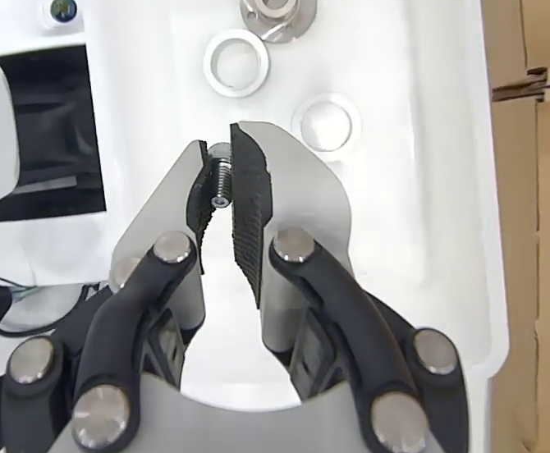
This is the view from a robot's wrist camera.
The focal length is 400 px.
Determine whether pixel (382,192) is located at a distance greater than 13cm from the camera.
Yes
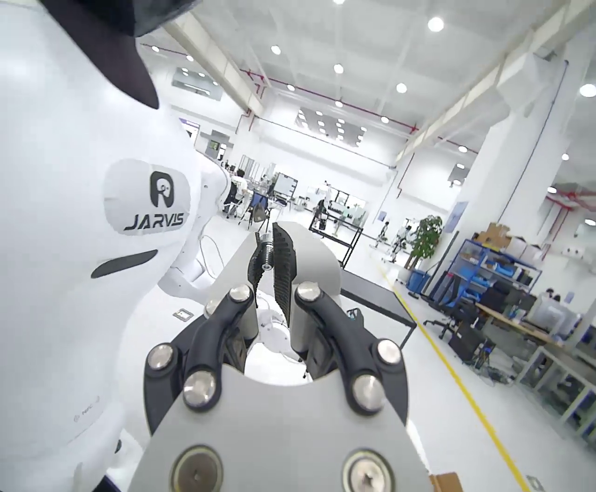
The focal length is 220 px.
Determine whether pixel (427,80) is located at a distance greater than 410cm from the camera.
Yes
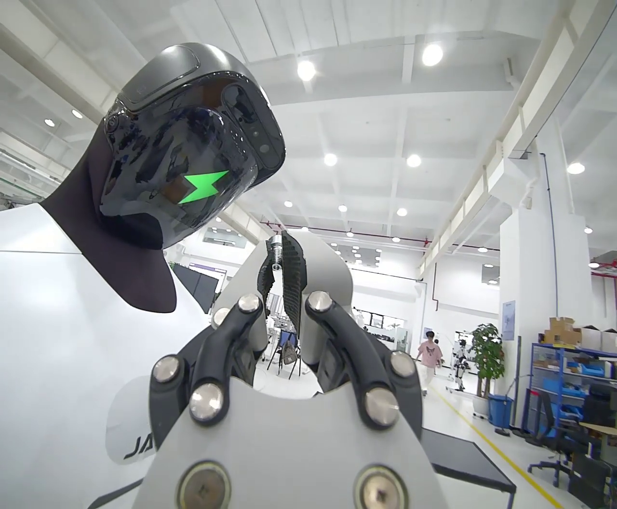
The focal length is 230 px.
Determine whether pixel (409,237) is located at a distance greater than 1000cm from the camera.
No
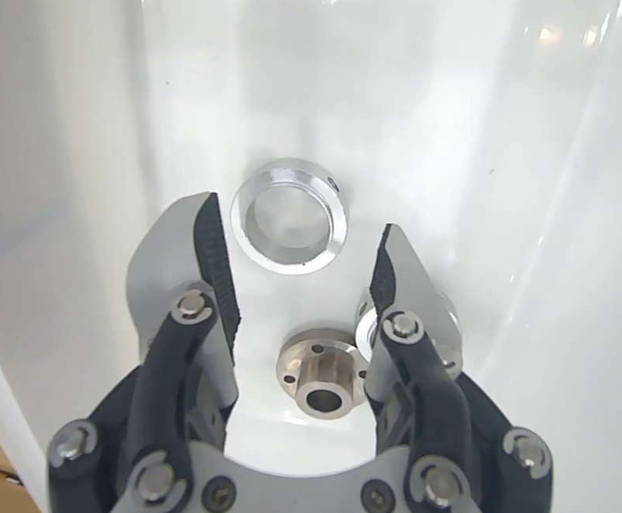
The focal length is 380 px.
Determine whether pixel (405,199) is located at a distance greater than 7cm from the camera.
Yes
